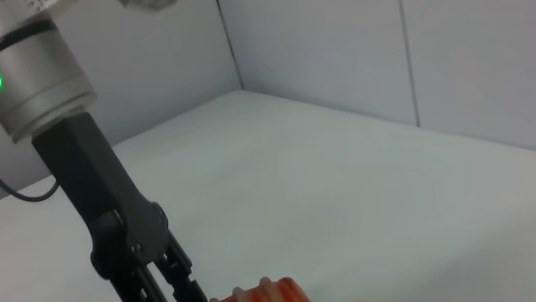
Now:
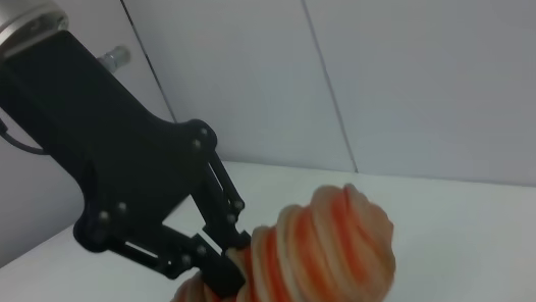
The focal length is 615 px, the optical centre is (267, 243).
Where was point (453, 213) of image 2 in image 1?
[519, 184]
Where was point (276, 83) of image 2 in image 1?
[344, 20]
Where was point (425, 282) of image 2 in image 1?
[480, 254]
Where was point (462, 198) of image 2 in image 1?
[530, 168]
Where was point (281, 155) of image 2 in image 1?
[338, 98]
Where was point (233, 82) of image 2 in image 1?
[298, 13]
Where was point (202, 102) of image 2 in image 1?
[261, 32]
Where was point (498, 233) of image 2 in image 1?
out of view
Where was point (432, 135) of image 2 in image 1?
[508, 96]
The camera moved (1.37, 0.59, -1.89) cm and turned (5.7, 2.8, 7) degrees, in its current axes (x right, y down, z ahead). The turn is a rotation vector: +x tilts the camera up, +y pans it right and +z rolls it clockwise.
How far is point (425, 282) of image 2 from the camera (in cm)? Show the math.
Same point in image 1: (480, 254)
Lens distortion: small
Corrected for the turn = (480, 254) rotated by (-5.7, -2.8, -7) degrees = (451, 291)
Disparity in x = 451 − 425 = 26 px
Pixels from centre = 451 − 267 = 184 px
Depth = (focal length × move right − pixels from centre × move ahead) / disparity = (615 × 1.37 − 184 × (-1.89)) / 26 = (842.55 − (-347.76)) / 26 = 1190.31 / 26 = 45.8 cm
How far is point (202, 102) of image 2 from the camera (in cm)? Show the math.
Same point in image 1: (261, 32)
Lens distortion: small
Corrected for the turn = (261, 32) rotated by (-5.7, -2.8, -7) degrees = (210, 102)
Disparity in x = 210 − 202 = 8 px, too small to triangulate
Estimated depth ≈ 88.1 cm
